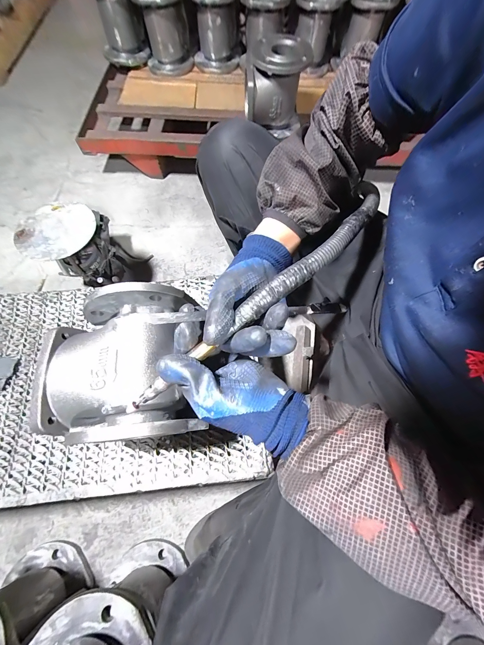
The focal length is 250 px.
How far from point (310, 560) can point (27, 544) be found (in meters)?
0.66

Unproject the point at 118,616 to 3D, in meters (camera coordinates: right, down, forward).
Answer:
(-0.163, 0.391, 0.342)

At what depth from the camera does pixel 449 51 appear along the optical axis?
170mm

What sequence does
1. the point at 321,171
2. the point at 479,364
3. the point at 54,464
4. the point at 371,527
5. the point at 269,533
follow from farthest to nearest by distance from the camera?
the point at 54,464 → the point at 321,171 → the point at 269,533 → the point at 371,527 → the point at 479,364

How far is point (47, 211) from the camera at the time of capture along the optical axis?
56.9 cm

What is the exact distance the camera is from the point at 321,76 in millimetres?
1005

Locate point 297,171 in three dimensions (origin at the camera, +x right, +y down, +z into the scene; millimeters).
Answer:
(65, -177, 294)

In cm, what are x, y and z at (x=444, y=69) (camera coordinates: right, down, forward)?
(14.2, -17.8, 17.6)

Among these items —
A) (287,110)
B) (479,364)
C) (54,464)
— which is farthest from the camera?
(287,110)

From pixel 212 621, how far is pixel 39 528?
58.3 cm

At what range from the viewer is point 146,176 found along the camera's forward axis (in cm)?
96.1

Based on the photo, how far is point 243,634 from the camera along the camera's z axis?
0.581 feet

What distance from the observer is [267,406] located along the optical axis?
0.760 feet

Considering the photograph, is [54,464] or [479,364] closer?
[479,364]

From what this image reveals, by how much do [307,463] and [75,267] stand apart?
675mm

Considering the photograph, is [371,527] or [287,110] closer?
[371,527]

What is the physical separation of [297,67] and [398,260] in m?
0.81

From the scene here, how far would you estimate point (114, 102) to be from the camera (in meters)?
0.92

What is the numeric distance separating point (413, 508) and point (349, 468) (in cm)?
4.8

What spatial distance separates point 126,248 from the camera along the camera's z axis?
0.83 meters

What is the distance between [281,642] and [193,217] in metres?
0.94

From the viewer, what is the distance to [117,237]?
83.8cm

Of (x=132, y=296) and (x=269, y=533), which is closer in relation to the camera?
(x=269, y=533)
